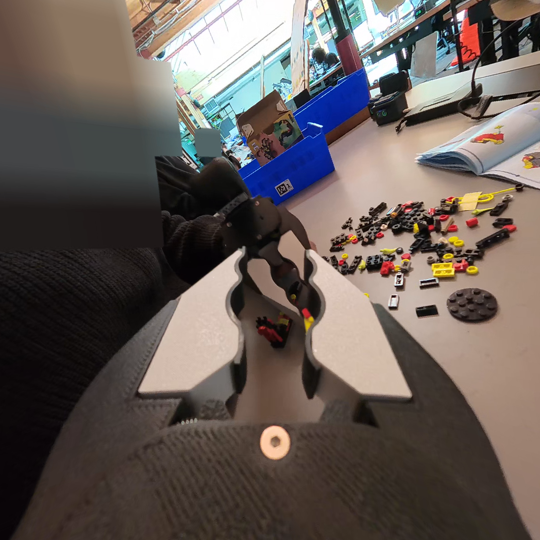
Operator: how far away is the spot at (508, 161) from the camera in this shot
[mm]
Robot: 284
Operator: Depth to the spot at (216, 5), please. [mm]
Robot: 4484
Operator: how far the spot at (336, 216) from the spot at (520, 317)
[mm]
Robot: 297
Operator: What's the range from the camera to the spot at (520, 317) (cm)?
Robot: 16.8
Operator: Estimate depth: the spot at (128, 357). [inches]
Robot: 2.9
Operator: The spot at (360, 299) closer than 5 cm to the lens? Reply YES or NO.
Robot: NO.
